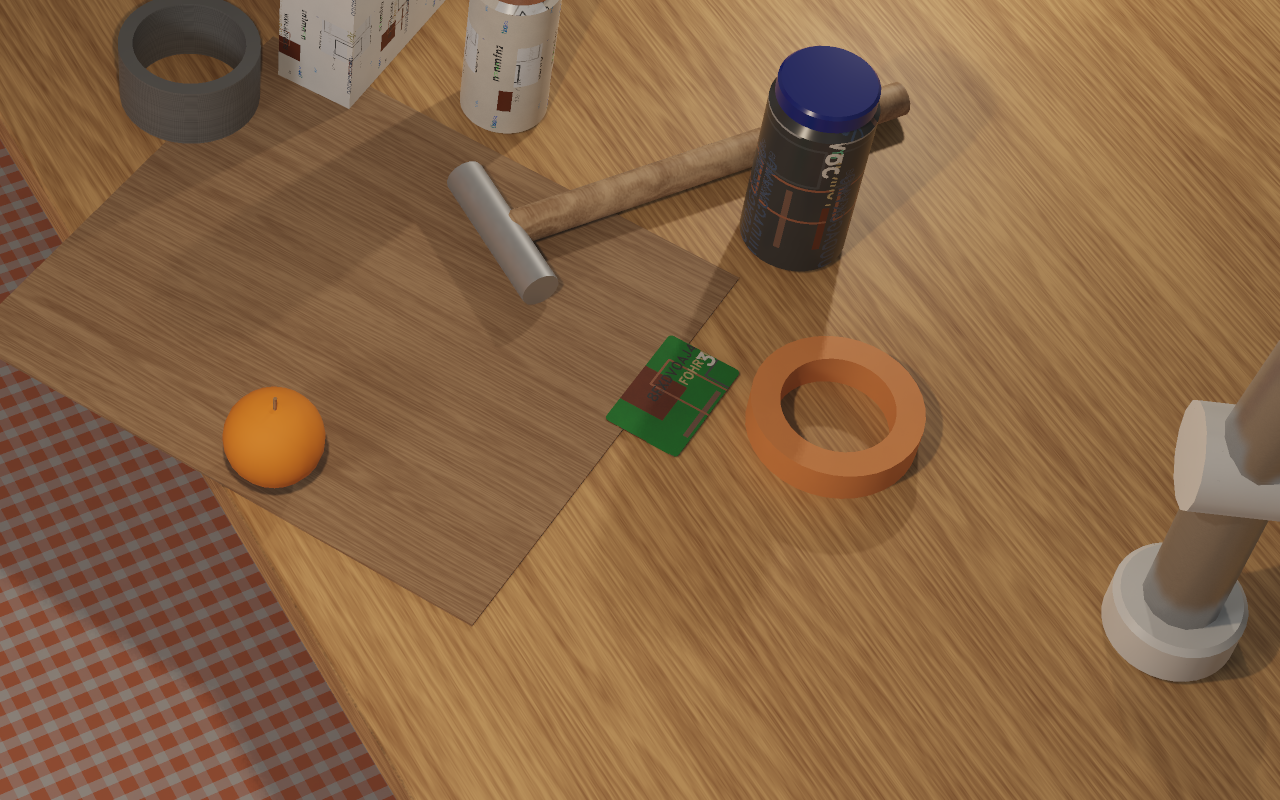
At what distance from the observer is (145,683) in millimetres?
2298

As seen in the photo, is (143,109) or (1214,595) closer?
(1214,595)

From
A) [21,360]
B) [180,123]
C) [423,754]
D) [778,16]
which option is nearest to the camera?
[423,754]

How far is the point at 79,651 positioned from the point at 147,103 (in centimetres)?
66.9

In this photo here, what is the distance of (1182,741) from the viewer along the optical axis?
1632 millimetres

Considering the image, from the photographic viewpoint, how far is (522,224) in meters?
1.79

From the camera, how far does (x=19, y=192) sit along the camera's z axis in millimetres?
2616

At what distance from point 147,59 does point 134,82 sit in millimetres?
65

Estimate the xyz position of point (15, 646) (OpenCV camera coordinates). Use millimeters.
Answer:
(-535, 211, 2305)

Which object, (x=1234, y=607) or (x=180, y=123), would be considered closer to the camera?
(x=1234, y=607)

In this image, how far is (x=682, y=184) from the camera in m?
1.84

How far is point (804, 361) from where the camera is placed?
174.8 centimetres

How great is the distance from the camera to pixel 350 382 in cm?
172.0

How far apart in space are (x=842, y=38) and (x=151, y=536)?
814mm

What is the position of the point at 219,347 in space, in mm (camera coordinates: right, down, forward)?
(-269, -34, 1724)

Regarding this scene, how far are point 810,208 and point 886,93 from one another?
6.85 inches

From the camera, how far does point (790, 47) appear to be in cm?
196.0
